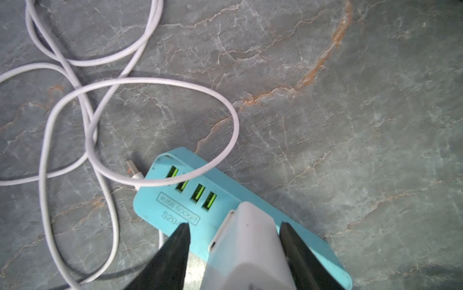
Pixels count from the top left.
Q: How far do the arm's fingertips sit from the turquoise plastic power strip @ [198, 201]? I need it in m. Round it.
A: Approximately 0.03 metres
